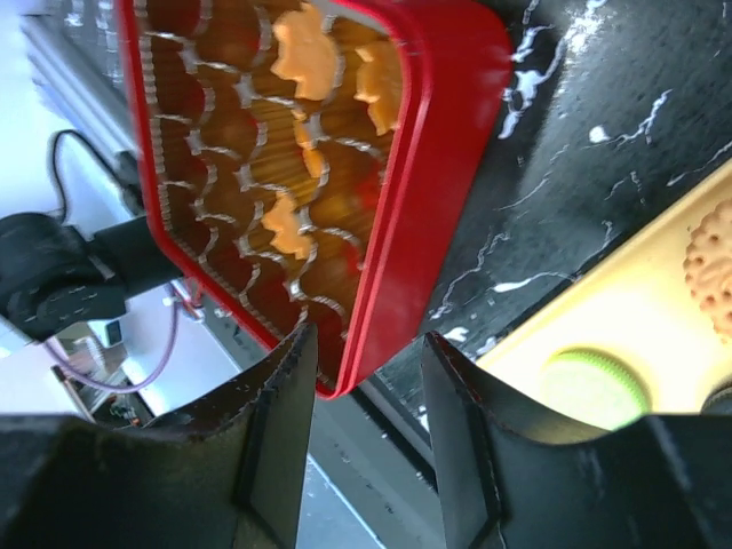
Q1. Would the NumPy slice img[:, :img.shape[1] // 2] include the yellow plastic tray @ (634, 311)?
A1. no

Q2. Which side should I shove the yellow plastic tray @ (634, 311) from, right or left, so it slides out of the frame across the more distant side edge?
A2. right

